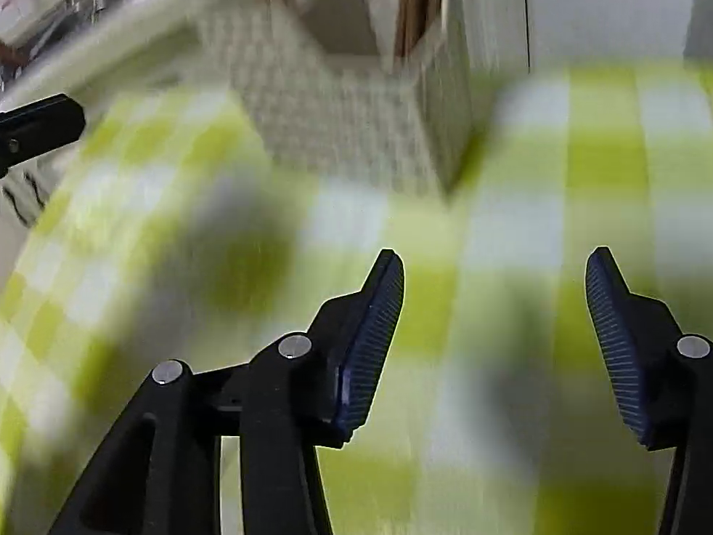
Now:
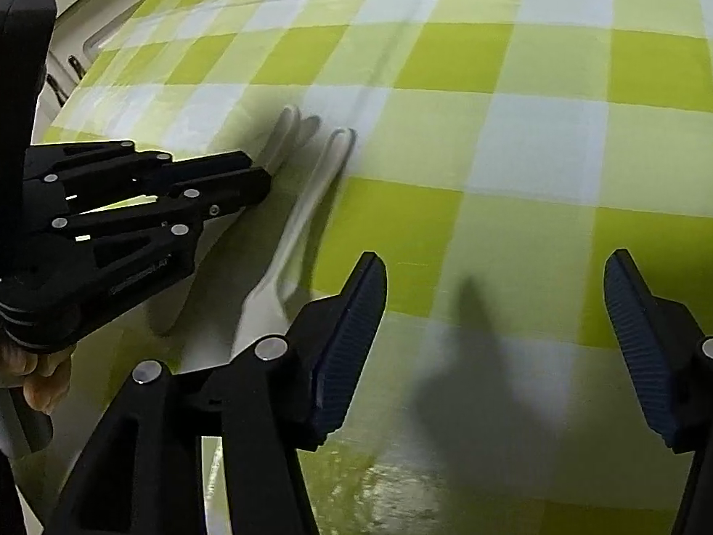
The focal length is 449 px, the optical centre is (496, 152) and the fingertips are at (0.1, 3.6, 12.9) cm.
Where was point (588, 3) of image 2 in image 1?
[539, 225]
